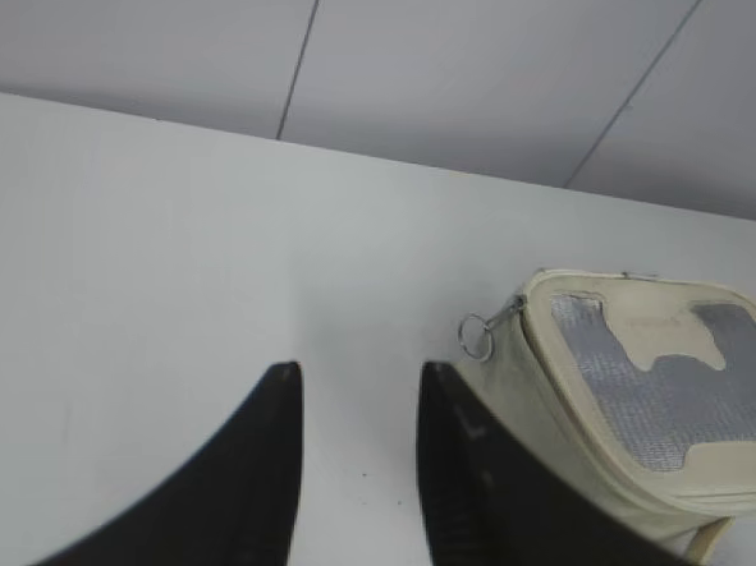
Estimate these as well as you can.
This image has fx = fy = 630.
which direction should the gripper slide sideways so it gets farther from the cream strap at (702, 543)?
left
gripper goes 0.4 m forward, fingertips past the cream strap at (702, 543)? Reply YES or NO.
YES
gripper needs to line up with the bag at (621, 374). which way should it move sideways, left or right?
right
